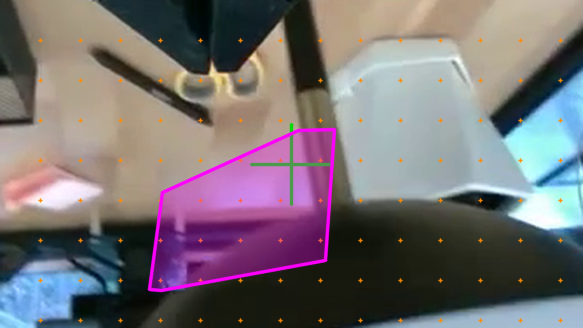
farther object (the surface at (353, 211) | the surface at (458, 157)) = surface at (458, 157)
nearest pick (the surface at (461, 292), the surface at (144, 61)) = surface at (461, 292)
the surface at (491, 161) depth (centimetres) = 41.4
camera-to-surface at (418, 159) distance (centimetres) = 41.0
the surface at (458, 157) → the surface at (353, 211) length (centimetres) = 26.5
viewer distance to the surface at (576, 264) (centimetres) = 13.8
